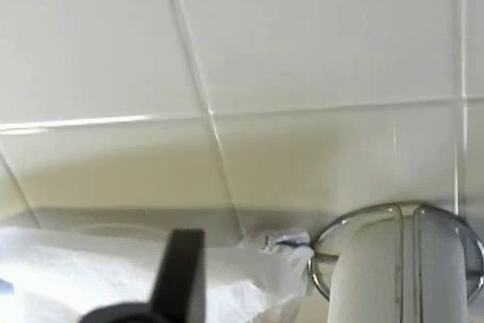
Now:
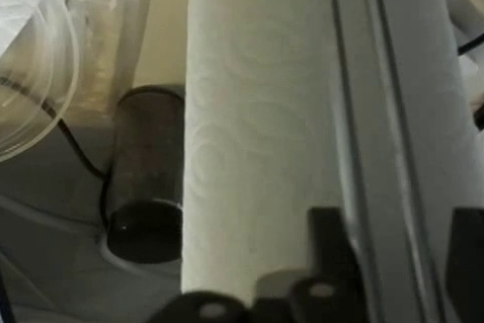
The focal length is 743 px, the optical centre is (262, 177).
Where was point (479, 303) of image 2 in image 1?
on the gripper
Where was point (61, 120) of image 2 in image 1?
out of view
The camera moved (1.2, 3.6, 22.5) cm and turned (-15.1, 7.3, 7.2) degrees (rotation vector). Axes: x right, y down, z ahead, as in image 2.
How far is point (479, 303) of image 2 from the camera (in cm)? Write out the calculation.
Same point in image 1: it moves with the camera, so can't triangulate
Depth ~ 14.5 cm
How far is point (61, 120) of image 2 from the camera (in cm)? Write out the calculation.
Same point in image 1: out of view, so can't triangulate
Depth ~ 41.8 cm
